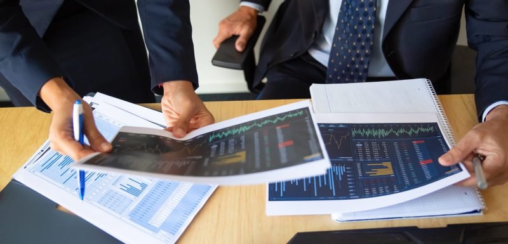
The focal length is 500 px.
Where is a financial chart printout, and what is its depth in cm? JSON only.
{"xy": [221, 149], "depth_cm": 62.1}
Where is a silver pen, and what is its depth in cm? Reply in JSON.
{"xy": [479, 171], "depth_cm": 63.9}
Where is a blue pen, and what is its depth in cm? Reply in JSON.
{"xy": [79, 138], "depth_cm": 64.5}
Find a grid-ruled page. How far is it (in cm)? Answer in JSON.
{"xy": [397, 104], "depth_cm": 78.4}
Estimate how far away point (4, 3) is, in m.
0.786
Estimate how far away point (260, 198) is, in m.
0.690
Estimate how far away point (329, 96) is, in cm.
80.4
